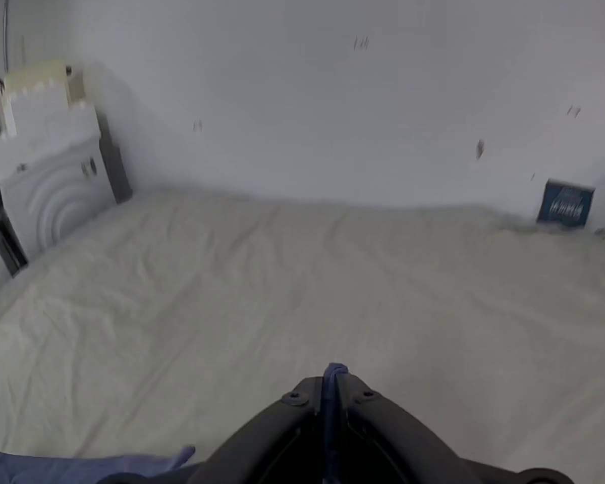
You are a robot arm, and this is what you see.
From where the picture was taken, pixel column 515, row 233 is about 23 inches away.
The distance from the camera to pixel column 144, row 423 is 12 inches.
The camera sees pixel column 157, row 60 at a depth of 37 inches.
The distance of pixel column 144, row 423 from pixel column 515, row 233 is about 34 inches.
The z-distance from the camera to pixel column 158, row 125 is 44 inches.
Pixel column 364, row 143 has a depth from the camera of 32 inches.
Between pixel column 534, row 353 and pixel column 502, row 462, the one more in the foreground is pixel column 502, row 462.
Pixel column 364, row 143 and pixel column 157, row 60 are 36 inches apart.
